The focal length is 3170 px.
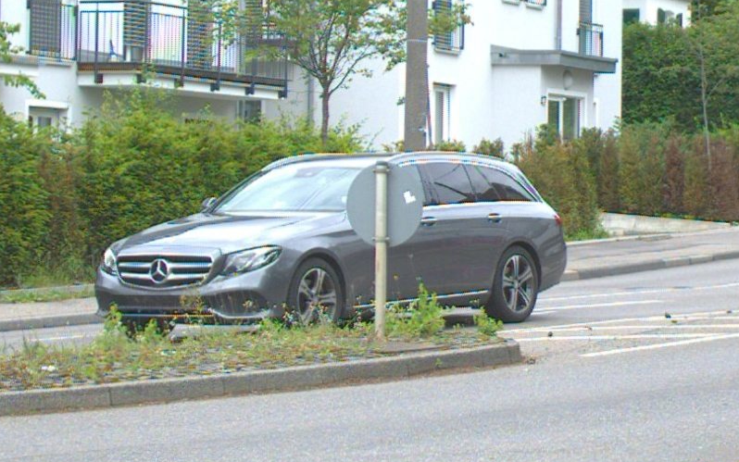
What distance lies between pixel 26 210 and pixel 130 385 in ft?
52.8

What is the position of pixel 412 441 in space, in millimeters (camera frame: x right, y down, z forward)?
(230, 1104, 16743)

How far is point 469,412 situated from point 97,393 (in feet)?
7.04

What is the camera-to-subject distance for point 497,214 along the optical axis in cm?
2674

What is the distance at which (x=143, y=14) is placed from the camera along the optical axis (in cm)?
5002

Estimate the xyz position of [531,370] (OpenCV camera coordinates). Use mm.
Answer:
(1113, 955, 21852)

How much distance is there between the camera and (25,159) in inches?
1359

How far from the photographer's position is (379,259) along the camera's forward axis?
2515 centimetres

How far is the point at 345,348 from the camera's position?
69.3 ft

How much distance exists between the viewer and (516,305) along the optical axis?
88.5ft

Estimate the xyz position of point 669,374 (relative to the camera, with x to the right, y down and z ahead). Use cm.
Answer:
(204, 97, 2160)

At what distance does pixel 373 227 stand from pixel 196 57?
29293 millimetres

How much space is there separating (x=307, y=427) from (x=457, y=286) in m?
8.39

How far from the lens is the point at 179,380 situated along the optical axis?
61.8 ft

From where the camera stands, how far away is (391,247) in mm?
22464

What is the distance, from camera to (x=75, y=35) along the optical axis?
159 ft

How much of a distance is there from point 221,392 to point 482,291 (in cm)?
734
